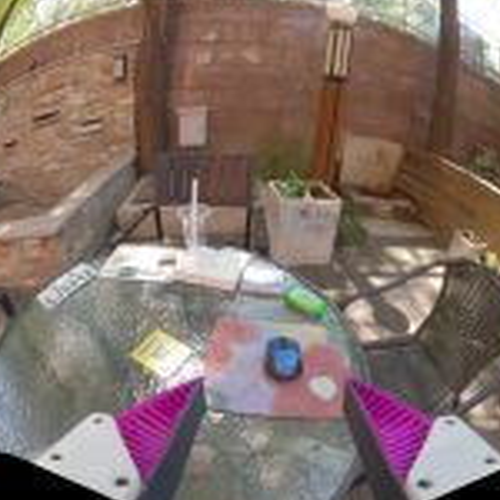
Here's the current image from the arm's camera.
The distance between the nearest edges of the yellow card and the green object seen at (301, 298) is 0.237 m.
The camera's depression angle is 31 deg.
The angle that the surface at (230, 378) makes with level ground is 1 deg.
